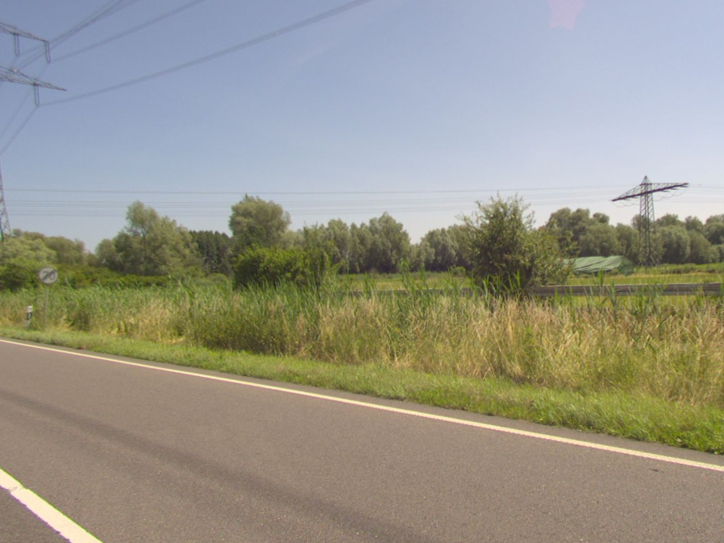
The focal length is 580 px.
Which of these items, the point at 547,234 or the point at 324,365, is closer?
the point at 324,365

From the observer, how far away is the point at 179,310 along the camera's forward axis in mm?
18066

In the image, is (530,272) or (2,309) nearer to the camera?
(530,272)

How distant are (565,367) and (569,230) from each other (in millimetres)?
11446

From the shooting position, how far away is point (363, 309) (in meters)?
11.6

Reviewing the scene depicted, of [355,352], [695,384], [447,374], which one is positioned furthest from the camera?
[355,352]

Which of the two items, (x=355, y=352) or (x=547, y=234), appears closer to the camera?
(x=355, y=352)

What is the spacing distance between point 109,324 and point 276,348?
1111cm

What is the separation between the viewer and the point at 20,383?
34.3ft

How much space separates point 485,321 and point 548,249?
10.6 m

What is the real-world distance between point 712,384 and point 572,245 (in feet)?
38.8

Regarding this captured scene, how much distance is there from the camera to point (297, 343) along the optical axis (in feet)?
41.6

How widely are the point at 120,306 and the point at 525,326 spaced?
16.9 m

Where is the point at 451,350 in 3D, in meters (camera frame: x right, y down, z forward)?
(1.62, 1.37, 10.30)

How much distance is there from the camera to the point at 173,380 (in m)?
9.95

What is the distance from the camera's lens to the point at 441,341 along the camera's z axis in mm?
10148

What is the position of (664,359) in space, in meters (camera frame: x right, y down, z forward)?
(4.29, 1.21, 7.86)

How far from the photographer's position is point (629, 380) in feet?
24.2

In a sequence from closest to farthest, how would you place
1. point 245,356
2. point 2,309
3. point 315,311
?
1. point 245,356
2. point 315,311
3. point 2,309

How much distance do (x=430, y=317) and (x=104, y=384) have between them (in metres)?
5.97

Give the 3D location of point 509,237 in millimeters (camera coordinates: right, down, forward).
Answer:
(4896, -1112, 18822)

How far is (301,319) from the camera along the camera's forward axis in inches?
525

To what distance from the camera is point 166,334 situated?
1776 centimetres
